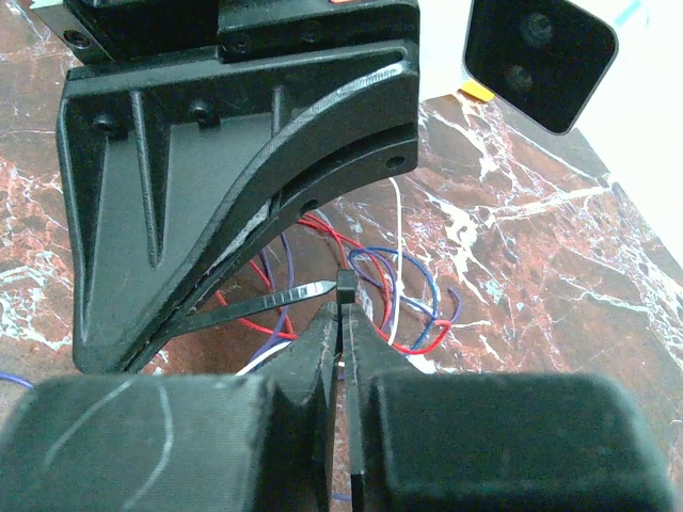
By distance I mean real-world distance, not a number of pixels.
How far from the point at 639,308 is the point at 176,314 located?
392 mm

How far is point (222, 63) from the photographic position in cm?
11.0

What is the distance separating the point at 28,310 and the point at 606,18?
0.721 ft

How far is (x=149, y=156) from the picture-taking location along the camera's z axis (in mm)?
114

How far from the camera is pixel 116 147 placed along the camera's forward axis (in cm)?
12.6

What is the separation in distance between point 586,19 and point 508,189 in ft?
0.96

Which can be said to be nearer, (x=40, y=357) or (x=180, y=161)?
(x=180, y=161)

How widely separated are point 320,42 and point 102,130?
70 millimetres

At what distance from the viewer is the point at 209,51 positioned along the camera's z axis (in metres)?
0.11

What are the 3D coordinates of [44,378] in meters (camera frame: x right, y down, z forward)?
(-0.116, 0.046, 0.160)

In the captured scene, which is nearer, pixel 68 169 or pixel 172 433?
pixel 172 433

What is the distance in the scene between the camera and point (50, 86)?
0.766ft

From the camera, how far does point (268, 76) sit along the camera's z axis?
109mm

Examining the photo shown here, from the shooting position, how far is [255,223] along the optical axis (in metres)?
0.12

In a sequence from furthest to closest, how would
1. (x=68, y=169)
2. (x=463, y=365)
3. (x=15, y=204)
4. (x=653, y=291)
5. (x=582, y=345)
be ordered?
(x=653, y=291), (x=582, y=345), (x=463, y=365), (x=15, y=204), (x=68, y=169)

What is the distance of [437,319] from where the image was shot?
0.26 meters

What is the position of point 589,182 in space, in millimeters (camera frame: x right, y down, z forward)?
(269, -84, 456)

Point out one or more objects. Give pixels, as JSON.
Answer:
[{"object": "wires", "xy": [397, 288]}]
